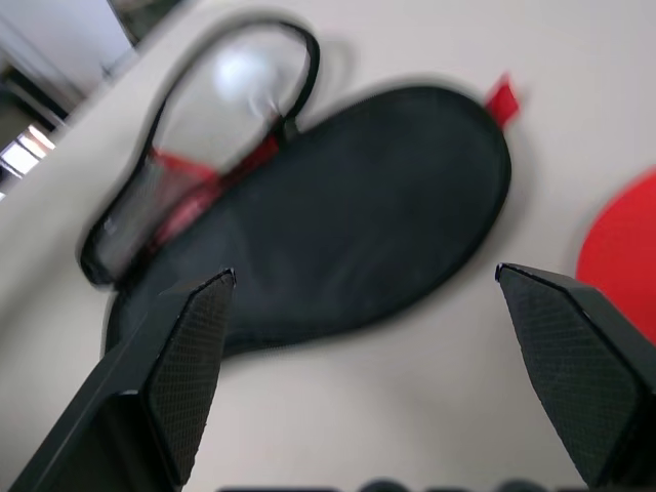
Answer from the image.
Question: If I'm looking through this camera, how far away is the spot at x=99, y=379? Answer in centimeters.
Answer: 6.0

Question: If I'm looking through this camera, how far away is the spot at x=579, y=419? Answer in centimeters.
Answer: 7.2

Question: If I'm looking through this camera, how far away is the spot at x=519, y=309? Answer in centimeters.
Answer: 9.4

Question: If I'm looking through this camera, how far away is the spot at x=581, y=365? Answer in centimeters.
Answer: 7.1

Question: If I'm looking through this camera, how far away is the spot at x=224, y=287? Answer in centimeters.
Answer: 9.9

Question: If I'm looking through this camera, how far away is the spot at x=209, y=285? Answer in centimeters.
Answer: 8.7

